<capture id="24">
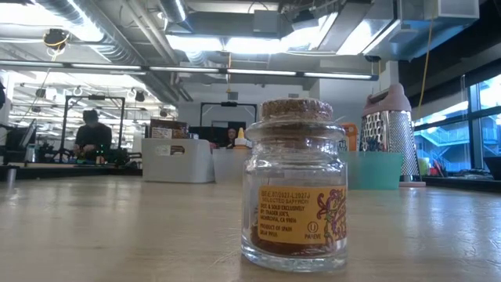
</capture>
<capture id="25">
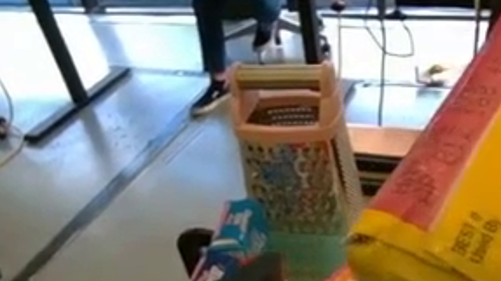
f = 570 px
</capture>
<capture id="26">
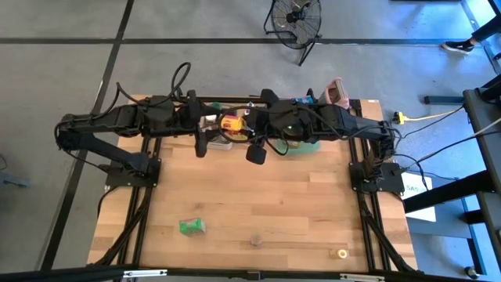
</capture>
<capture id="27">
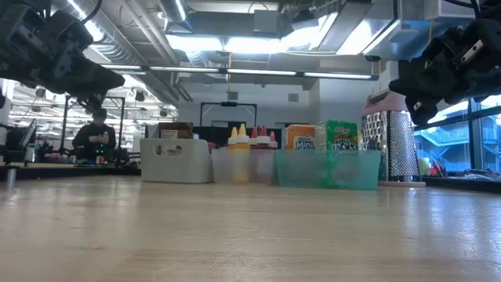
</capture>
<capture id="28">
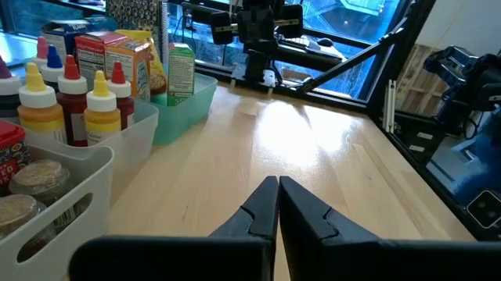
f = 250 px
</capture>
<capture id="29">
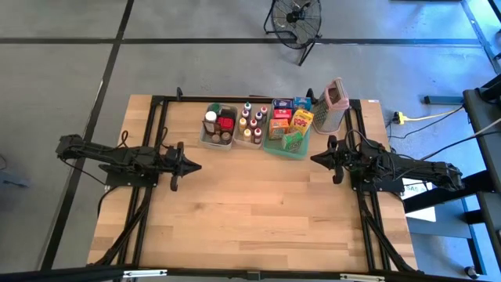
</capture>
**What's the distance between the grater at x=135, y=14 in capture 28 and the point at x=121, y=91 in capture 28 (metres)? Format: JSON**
{"estimate_m": 0.31}

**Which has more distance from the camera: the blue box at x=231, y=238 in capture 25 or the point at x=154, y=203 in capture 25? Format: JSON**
{"estimate": "point at x=154, y=203 in capture 25"}

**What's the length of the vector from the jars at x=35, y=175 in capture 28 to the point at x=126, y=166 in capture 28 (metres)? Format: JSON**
{"estimate_m": 0.11}

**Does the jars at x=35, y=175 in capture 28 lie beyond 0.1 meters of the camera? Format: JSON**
{"estimate": true}

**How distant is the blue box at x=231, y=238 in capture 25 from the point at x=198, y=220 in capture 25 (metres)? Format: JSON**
{"estimate_m": 1.70}

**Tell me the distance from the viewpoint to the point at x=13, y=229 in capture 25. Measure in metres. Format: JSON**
{"estimate_m": 2.41}

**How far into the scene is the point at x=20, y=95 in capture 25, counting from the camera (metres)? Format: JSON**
{"estimate_m": 3.51}

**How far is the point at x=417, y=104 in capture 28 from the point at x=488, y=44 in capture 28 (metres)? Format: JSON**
{"estimate_m": 0.93}

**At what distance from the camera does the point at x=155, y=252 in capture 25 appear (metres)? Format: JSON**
{"estimate_m": 2.12}

